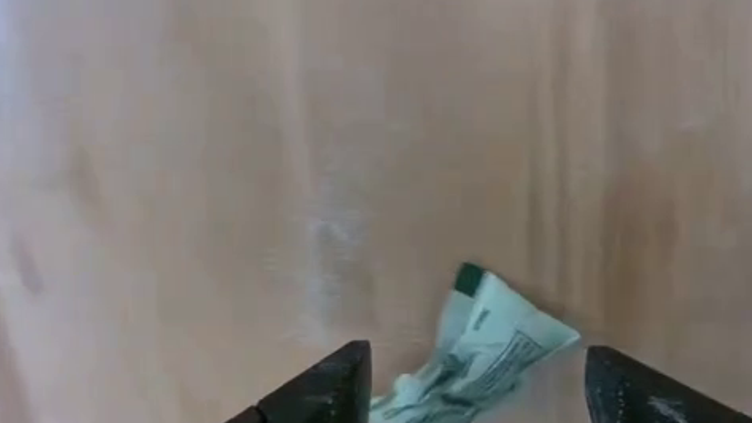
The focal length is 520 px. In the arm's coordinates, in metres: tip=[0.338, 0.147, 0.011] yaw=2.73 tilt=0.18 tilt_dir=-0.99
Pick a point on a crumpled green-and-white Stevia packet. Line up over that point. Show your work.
Crumpled green-and-white Stevia packet: at (471, 371)
Where the gripper would land: (490, 349)
Offset right in the image ≈ -0.004 m
Offset up in the image ≈ -0.005 m
Image right, in the arm's axes = (cos(yaw), sin(yaw)) = (cos(2.73), sin(2.73)) = (-0.916, 0.400)
Image up, in the arm's axes = (-sin(yaw), cos(yaw)) = (-0.400, -0.916)
Move = offset right · image right + offset up · image up = -0.004 · (-0.916, 0.400) + (-0.005) · (-0.400, -0.916) = (0.006, 0.003) m
New position = tip + move = (0.338, 0.147) + (0.006, 0.003) = (0.344, 0.150) m
Distance to move = √(0.006² + 0.003²) = 0.007 m
Lined up to begin with (within 0.02 m)? 0.007 < 0.02, so yes
